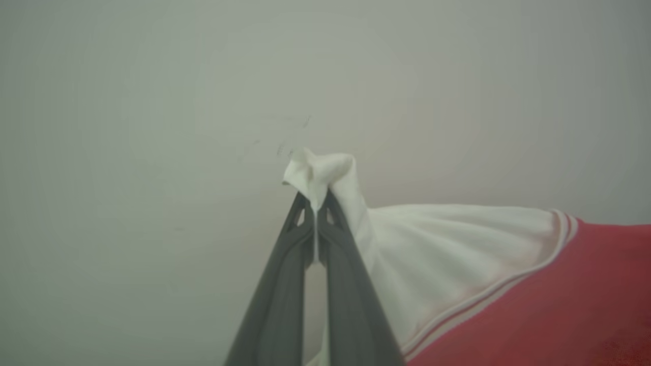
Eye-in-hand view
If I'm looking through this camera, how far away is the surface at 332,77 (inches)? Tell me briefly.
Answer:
In camera coordinates, the surface at 332,77 has a depth of 9.2 in.
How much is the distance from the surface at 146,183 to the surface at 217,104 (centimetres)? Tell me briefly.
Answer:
The straight-line distance between the surface at 146,183 and the surface at 217,104 is 11.3 cm.
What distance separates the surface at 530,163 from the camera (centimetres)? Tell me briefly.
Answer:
From where the picture was taken, the surface at 530,163 is about 29.0 cm away.
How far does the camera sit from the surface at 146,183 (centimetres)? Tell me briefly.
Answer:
The surface at 146,183 sits 25.0 cm from the camera.
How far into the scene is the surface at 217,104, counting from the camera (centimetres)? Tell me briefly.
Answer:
The range from the camera to the surface at 217,104 is 23.1 cm.
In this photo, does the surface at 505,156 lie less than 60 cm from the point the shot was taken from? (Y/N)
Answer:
Y.
